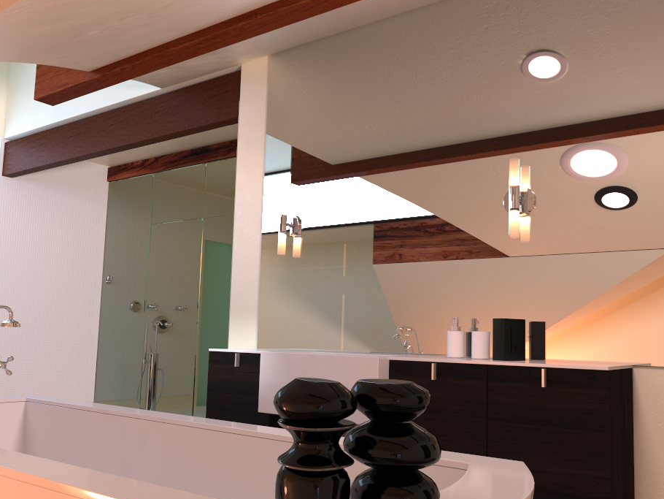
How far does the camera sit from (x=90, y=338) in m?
6.00

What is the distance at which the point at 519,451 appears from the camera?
2.23 meters

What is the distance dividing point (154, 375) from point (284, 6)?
158 inches

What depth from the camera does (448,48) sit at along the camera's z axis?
3.08m

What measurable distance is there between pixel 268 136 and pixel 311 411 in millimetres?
2928

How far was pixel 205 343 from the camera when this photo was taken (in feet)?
17.1

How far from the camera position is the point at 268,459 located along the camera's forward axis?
5.71ft

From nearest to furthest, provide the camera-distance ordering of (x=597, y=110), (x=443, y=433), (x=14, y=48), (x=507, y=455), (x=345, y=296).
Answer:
(x=14, y=48) < (x=507, y=455) < (x=443, y=433) < (x=597, y=110) < (x=345, y=296)

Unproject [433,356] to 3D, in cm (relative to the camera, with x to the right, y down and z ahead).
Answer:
(43, 46, 275)

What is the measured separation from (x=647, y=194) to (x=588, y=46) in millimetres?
681

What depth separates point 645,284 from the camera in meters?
2.40

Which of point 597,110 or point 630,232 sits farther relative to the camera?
point 597,110

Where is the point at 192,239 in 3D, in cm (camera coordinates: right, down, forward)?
(-118, -9, 547)

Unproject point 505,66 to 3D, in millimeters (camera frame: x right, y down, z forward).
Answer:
(760, -802, 2894)

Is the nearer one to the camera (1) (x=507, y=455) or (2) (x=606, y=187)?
(1) (x=507, y=455)

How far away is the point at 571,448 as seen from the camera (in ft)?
6.99

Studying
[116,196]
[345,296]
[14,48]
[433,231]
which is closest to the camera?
[14,48]

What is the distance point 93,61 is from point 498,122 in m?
1.73

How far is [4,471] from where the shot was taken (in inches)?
48.2

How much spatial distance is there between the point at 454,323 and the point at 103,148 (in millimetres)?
3062

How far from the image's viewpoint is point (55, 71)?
311 cm

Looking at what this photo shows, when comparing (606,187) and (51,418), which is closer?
(51,418)

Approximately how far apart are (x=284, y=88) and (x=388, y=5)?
2.86 feet
